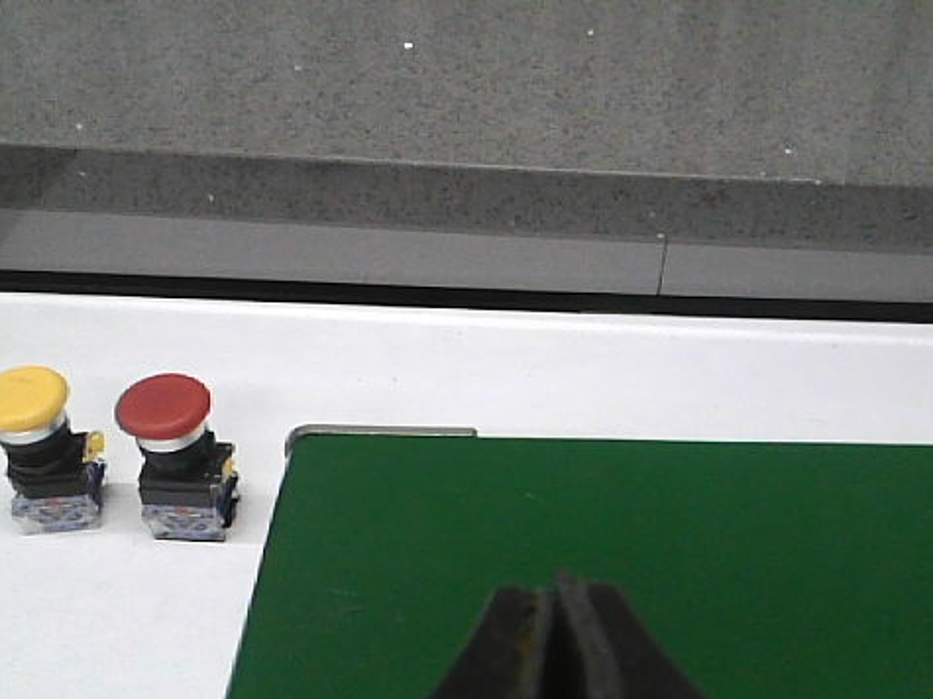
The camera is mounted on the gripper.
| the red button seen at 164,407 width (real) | 0.037 metres |
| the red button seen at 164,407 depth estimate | 0.406 metres |
